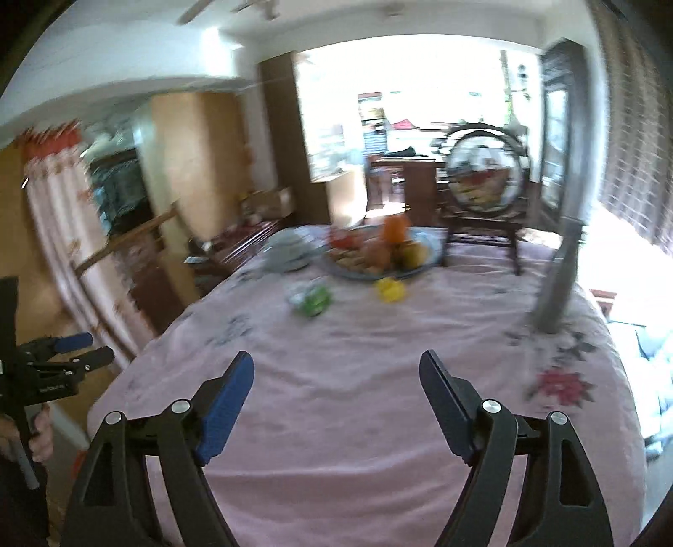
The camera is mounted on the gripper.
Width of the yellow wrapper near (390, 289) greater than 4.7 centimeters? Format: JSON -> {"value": true}
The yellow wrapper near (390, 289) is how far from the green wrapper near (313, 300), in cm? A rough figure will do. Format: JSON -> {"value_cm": 15}
